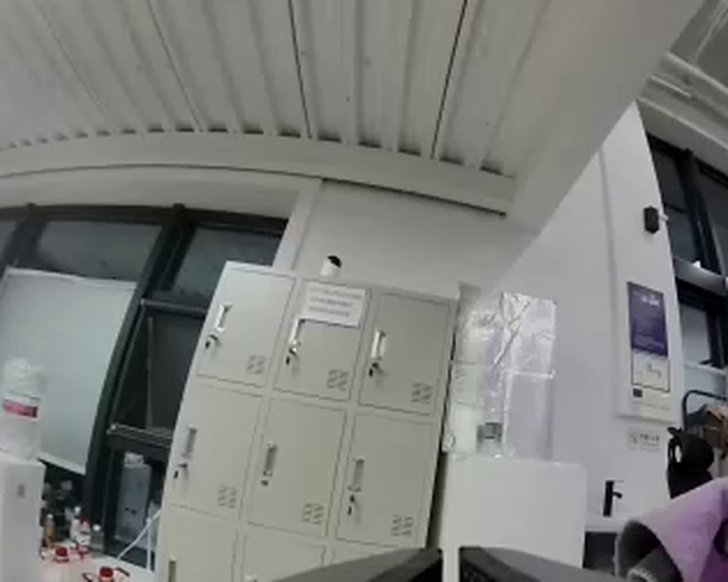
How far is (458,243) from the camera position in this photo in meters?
1.96

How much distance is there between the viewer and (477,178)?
2.03 meters

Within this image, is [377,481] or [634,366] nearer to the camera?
[377,481]

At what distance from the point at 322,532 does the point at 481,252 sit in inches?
63.33

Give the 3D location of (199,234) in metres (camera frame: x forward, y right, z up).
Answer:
(2.566, -1.182, 0.429)

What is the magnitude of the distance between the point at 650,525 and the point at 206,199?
276.7 centimetres

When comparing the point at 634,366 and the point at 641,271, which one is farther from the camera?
the point at 641,271

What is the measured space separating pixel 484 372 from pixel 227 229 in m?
2.08

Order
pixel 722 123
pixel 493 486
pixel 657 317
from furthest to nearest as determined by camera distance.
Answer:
1. pixel 722 123
2. pixel 657 317
3. pixel 493 486

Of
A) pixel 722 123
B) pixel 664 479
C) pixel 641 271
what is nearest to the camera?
pixel 664 479

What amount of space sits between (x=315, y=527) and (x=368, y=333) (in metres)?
0.69

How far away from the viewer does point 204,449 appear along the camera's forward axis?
1117 mm

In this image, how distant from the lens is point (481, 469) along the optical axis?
962mm

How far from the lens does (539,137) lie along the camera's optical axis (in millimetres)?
1597

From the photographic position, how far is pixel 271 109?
2.06 metres

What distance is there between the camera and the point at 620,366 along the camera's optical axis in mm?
1567

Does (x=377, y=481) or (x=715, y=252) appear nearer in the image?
(x=377, y=481)

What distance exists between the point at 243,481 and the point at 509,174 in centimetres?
208.2

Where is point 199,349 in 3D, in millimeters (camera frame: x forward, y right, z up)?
(1281, -612, -198)

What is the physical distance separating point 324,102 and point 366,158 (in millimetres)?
395

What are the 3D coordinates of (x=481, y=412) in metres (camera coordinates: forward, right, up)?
(1.164, 0.422, -0.438)

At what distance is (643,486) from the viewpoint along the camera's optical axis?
126.3 cm

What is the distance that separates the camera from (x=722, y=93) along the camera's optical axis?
230.8 cm
